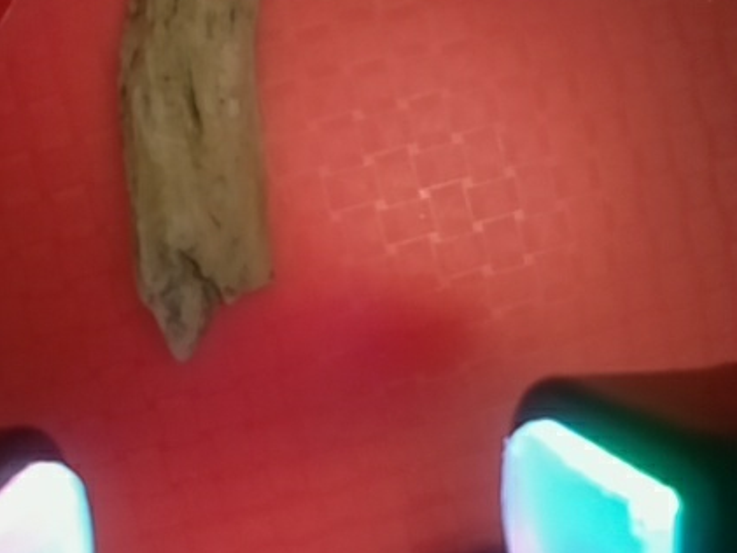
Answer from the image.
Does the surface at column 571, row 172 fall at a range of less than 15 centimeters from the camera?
yep
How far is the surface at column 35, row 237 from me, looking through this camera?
9.5 centimeters
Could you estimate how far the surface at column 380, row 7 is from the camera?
10.1 centimeters
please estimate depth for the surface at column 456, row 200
10.7 centimeters
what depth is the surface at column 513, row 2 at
10.6 centimeters
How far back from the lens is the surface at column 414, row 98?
10.4 centimeters
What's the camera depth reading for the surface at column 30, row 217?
9.5 centimeters
